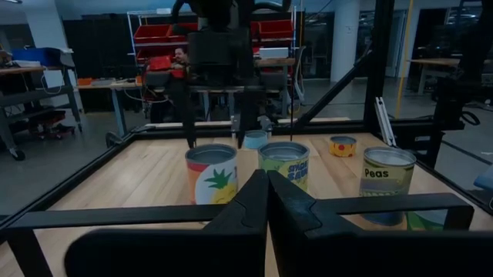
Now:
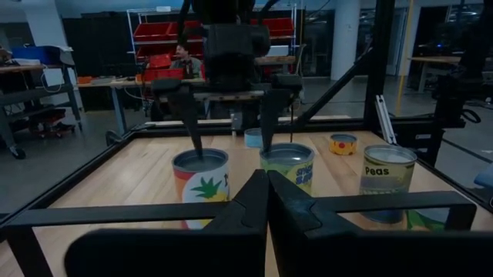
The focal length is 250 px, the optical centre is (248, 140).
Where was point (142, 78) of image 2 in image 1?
[143, 80]
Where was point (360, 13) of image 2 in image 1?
[360, 15]
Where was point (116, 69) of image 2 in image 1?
[117, 71]
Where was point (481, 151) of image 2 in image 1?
[481, 153]
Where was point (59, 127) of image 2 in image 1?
[59, 128]
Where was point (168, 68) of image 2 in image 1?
[167, 70]
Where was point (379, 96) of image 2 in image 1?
[378, 98]
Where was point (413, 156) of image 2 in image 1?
[412, 158]
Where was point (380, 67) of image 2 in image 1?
[380, 69]
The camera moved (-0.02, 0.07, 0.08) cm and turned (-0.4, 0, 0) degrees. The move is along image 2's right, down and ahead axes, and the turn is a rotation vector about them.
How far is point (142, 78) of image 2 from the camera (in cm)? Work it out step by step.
In image 1: (143, 80)
Lens distortion: small
Without the rotation = (143, 80) rotated by (0.4, 0, 0) degrees = (143, 78)
Shift in x = 143 − 142 = 1 px, too small to triangulate
Estimated depth ≈ 328.7 cm
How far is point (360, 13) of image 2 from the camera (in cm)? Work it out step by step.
In image 1: (360, 15)
Lens distortion: small
Without the rotation = (360, 15) rotated by (0.4, 0, 0) degrees = (360, 13)
Shift in x = 360 − 360 = 0 px, too small to triangulate
Estimated depth ≈ 463.9 cm
